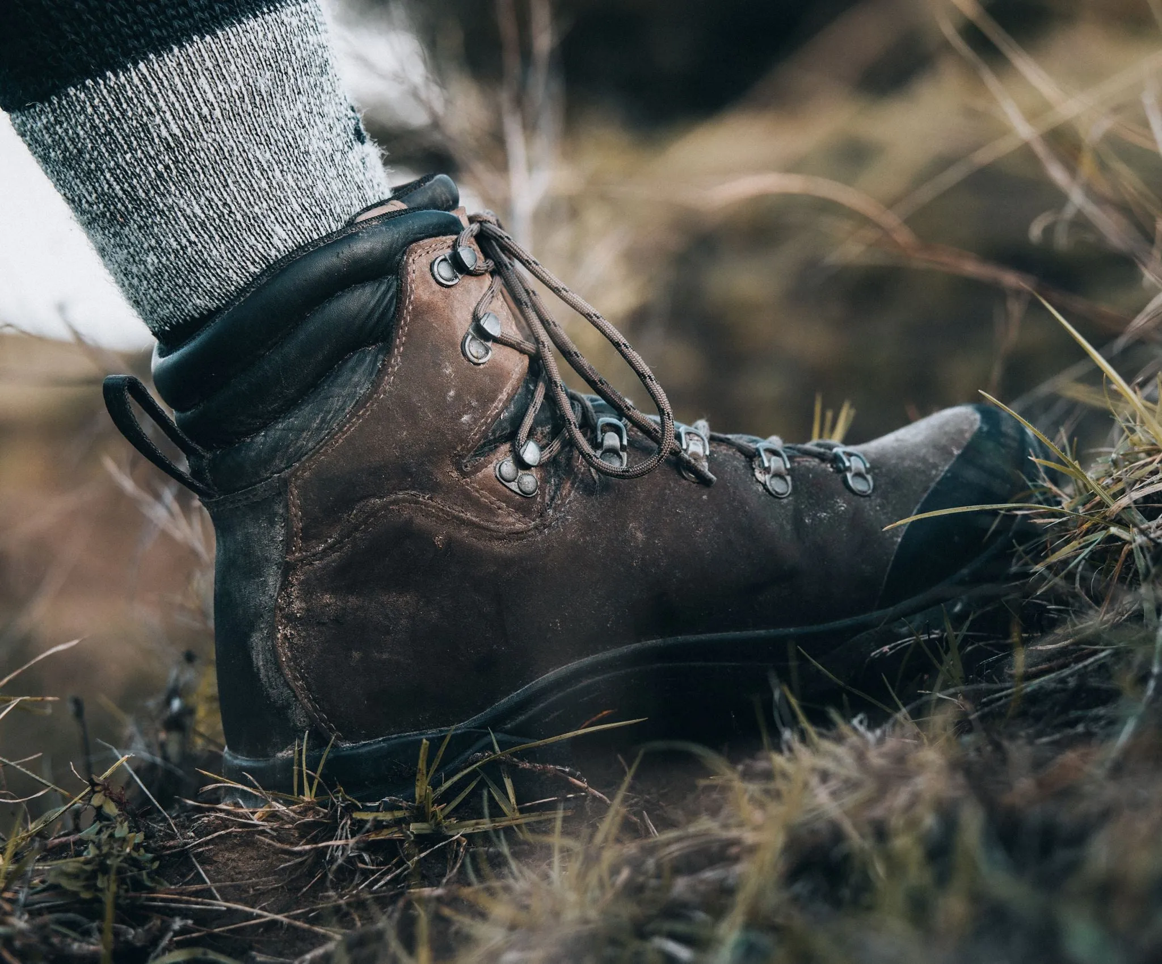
larger object among the heel pull loop and the rubber outsole? Use a full sentence. Measured along its longest side, the larger of the heel pull loop and the rubber outsole is the rubber outsole.
Test: the heel pull loop width greater than 3.6 cm? Yes or no? No.
Depth of the rubber outsole from the viewer? Use a full sentence. The z-distance from the camera to the rubber outsole is 43.1 cm.
Whats the length of the hiking boot at (517, 511)
Use a full sentence. The object referred to as the hiking boot at (517, 511) is roughly 30.5 cm long.
